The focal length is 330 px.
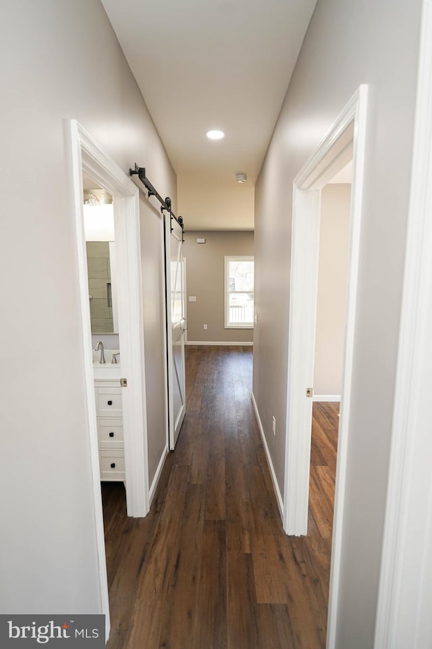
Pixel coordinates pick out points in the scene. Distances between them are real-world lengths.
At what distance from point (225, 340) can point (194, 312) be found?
1003 millimetres

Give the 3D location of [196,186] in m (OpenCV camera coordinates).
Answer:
(-0.24, -1.71, 4.08)

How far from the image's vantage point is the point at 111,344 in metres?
2.86

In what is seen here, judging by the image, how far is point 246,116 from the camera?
2359 millimetres

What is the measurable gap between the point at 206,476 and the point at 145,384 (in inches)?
41.1

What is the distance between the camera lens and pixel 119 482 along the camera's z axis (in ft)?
8.41

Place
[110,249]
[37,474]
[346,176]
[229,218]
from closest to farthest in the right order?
[37,474] → [110,249] → [346,176] → [229,218]

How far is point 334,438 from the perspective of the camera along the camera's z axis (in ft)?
10.9

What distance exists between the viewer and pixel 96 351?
2.74m

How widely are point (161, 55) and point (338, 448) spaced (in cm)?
204

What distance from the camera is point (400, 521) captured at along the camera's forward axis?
2.48 feet

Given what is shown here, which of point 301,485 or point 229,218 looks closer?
point 301,485

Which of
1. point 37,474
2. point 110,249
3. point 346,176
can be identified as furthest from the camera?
point 346,176

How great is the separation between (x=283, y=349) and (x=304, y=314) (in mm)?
410

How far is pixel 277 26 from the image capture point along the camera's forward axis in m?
1.51

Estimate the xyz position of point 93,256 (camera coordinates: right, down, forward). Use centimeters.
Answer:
(-103, -57, 278)

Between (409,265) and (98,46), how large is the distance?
59.4 inches

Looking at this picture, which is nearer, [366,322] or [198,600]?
[366,322]

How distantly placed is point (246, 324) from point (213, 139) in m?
5.51

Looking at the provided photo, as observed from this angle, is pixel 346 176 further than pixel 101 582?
Yes

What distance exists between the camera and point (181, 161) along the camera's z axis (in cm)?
321

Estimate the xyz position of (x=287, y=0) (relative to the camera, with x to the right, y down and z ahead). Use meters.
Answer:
(0.30, -1.34, 1.37)

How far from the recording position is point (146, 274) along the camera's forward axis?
221 centimetres
